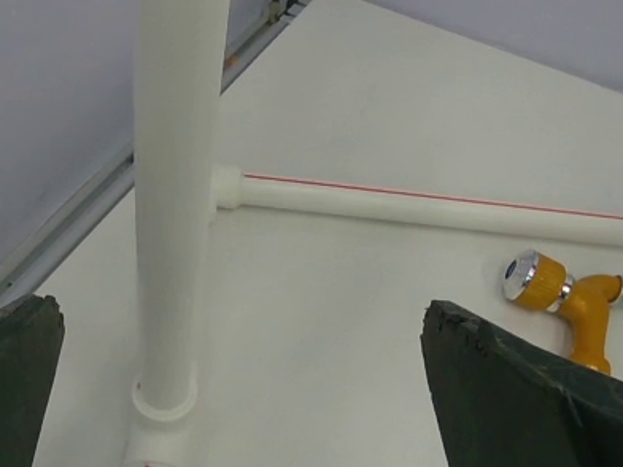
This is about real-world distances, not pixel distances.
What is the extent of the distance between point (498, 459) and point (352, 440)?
269 mm

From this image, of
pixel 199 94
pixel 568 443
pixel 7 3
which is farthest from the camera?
pixel 7 3

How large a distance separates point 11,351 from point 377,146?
0.453m

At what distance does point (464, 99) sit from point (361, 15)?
0.161 metres

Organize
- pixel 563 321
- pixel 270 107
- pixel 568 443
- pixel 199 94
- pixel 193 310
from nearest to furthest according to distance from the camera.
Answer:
pixel 568 443
pixel 199 94
pixel 193 310
pixel 563 321
pixel 270 107

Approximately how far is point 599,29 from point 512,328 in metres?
0.368

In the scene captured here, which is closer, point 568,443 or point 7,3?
point 568,443

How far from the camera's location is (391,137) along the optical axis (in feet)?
1.819

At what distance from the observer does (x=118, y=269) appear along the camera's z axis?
1.359 ft

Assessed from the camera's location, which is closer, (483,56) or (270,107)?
(270,107)

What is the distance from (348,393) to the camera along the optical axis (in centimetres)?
38.4

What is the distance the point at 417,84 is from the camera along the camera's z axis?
61.6 centimetres

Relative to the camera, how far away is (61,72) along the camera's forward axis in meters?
0.429

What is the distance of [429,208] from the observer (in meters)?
0.482

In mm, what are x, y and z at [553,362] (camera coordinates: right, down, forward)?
(39, 21, 105)

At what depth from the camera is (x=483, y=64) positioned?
0.660 m

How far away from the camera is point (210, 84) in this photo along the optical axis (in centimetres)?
18.2

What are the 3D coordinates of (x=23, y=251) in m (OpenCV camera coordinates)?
(-0.221, 0.014, 0.458)

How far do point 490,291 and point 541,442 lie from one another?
1.241 ft

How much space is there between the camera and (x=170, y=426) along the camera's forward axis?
0.325 m

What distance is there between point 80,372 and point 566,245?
37.1 centimetres

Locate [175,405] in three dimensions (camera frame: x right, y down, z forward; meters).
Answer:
(-0.072, 0.091, 0.323)
